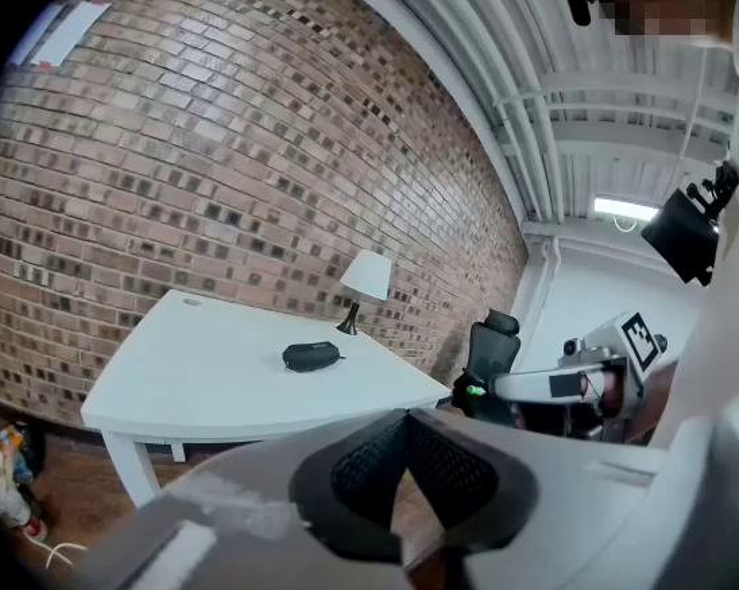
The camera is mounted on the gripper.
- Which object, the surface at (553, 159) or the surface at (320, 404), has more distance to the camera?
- Depth comparison of the surface at (553, 159) and the surface at (320, 404): the farther is the surface at (553, 159).
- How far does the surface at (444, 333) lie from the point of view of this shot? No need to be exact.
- The surface at (444, 333) appears at a camera distance of 155 centimeters.
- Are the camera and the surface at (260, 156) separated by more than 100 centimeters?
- No.
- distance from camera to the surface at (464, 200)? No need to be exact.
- From where the picture was taken, the surface at (464, 200) is about 131 centimeters away.
